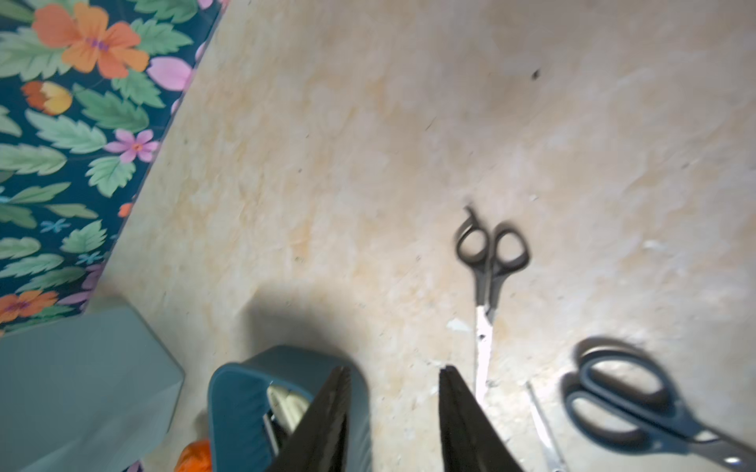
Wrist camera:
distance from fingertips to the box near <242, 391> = 10.6 in
